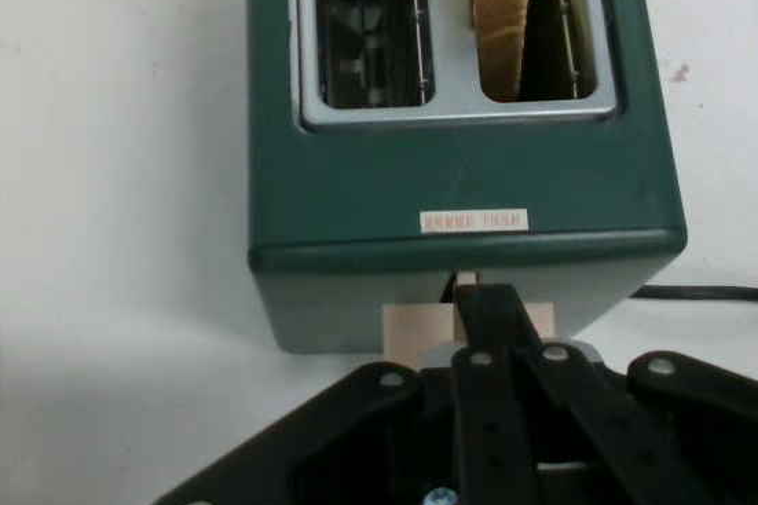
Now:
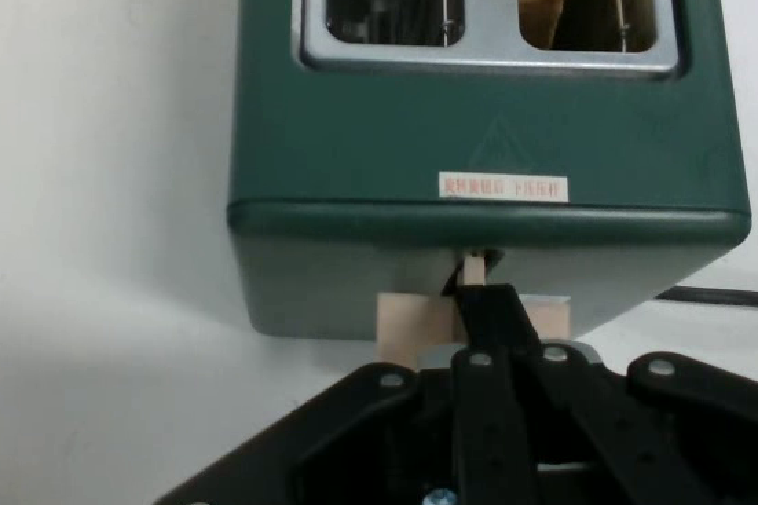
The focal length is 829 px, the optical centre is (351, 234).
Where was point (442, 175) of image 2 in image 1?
[422, 214]
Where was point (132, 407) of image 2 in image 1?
[178, 426]
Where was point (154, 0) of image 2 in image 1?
[173, 61]
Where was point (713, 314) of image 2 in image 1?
[694, 309]
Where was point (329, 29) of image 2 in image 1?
[323, 97]
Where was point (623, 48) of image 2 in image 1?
[574, 92]
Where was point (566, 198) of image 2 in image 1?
[526, 227]
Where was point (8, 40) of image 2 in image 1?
[47, 107]
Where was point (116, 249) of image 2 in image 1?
[154, 286]
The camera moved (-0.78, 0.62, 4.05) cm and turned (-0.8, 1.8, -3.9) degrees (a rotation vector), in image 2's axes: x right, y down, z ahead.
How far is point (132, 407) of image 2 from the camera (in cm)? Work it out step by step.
Same point in image 1: (178, 426)
Lens distortion: small
Corrected for the turn = (178, 426) rotated by (0.8, -1.8, 3.9) degrees = (139, 402)
Shift in x = 139 - 132 = 7 px, too small to triangulate
Estimated depth ≈ 32.8 cm
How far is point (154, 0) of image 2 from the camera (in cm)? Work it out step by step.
Same point in image 1: (173, 61)
Lens distortion: small
Corrected for the turn = (173, 61) rotated by (0.8, -1.8, 3.9) degrees = (158, 35)
Shift in y = 35 - 0 = 35 px
Pixels from centre = 35 - 234 = -199 px
Depth = (focal length × move down - pixels from centre × move ahead) / shift = (829 × 0.62 - (-199) × 4.05) / 35 = (513.98 - (-805.95)) / 35 = 1319.93 / 35 = 37.7 cm
